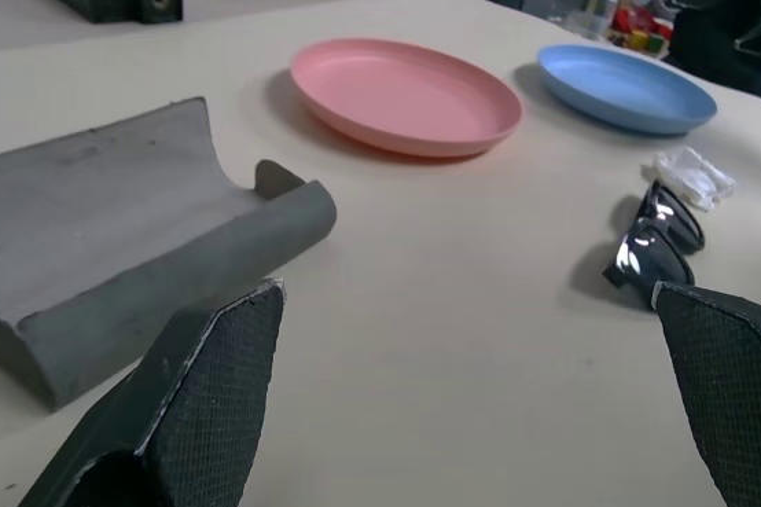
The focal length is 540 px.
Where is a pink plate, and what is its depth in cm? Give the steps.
Pixel: (405, 98)
Edges: (293, 76), (518, 121)
Apparent size = sqrt((518 - 293)^2 + (121 - 76)^2) = 229 px
True size: about 18.3 cm
Depth = focal length * true size / apparent size = 540 * 18.3 / 229 = 43.2 cm
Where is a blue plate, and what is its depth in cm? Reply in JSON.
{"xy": [628, 91], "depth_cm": 57.8}
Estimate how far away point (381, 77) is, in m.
0.479
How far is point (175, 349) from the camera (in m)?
0.069
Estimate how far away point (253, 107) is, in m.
0.397
